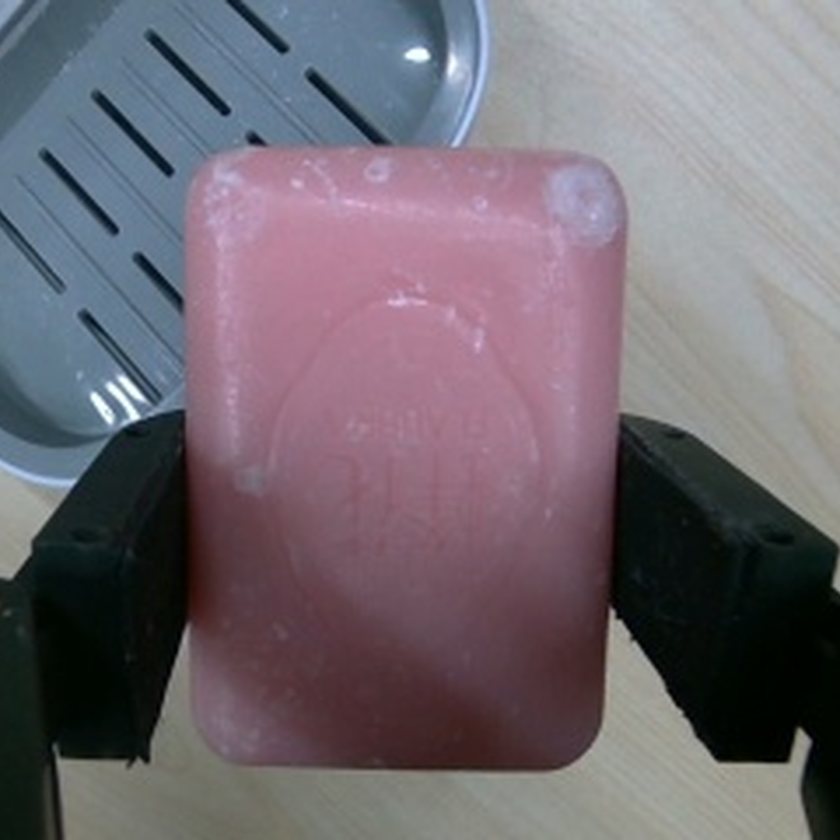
**Question:** how long is the pink soap bar at column 407, row 271
**Answer:** 69 mm

**Question:** The pink soap bar at column 407, row 271 — how wide is it in reality?
**Answer:** 48 mm

**Question:** So how far away from us is the pink soap bar at column 407, row 271 in this picture?
**Answer:** 81 mm

